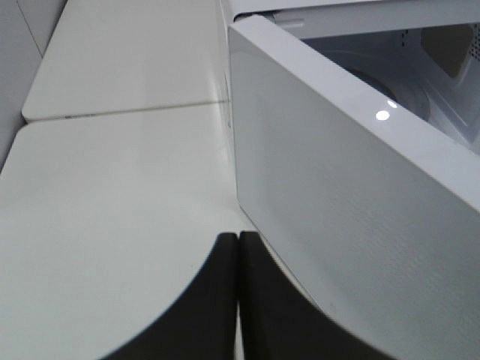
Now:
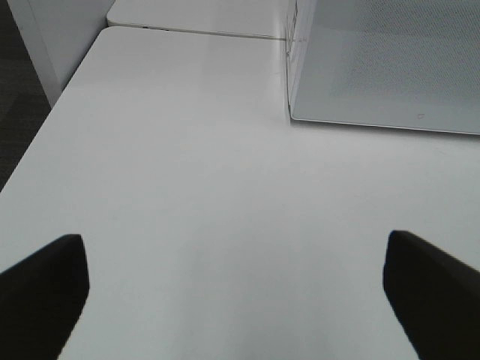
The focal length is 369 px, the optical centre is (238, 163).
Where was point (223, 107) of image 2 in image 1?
[168, 205]
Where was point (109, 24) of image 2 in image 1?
[27, 120]
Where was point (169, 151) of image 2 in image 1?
[113, 282]
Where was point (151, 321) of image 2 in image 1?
out of view
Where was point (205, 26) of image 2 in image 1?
[135, 102]
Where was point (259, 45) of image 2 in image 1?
[198, 114]
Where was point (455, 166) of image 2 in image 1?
hidden
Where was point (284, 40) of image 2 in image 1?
[224, 102]
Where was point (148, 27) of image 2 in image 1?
[71, 116]
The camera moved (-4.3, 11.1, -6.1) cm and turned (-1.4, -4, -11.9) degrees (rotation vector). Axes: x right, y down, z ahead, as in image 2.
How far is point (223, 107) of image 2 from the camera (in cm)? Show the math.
Match in image 1: (168, 205)
Lens distortion: small
With the camera's turn undone = (168, 205) rotated by (1.4, 4, 11.9) degrees = (188, 183)
Parallax in y = 183 - 107 = 76 px
Pixels from centre = 183 - 163 = 20 px
Depth = (focal length * move down - pixels from centre * move ahead) / parallax = (369 * 11.1 - 20 * (-6.1)) / 76 = (4095.9 - (-122)) / 76 = 4217.9 / 76 = 55.5 cm
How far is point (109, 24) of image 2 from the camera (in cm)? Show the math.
Match in image 1: (27, 120)
Lens distortion: small
With the camera's turn undone = (27, 120) rotated by (1.4, 4, 11.9) degrees = (73, 74)
Parallax in y = 74 - 24 = 50 px
Pixels from centre = 74 - 163 = -89 px
Depth = (focal length * move down - pixels from centre * move ahead) / parallax = (369 * 11.1 - (-89) * (-6.1)) / 50 = (4095.9 - 542.9) / 50 = 3553 / 50 = 71.1 cm
